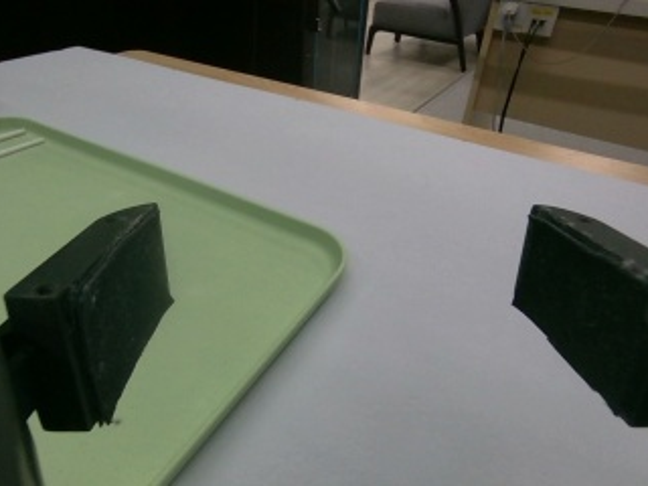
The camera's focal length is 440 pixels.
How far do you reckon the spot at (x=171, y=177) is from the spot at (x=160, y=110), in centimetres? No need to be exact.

I'd say 18 cm.

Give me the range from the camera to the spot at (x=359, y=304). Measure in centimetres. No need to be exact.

It's 25 cm away.

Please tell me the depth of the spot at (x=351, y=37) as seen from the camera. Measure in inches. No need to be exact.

79 in, roughly.

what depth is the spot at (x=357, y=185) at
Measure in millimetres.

The camera is 364 mm from the spot at (x=357, y=185).

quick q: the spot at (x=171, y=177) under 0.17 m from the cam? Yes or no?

No.

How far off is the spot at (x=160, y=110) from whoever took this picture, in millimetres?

Roughly 477 mm.

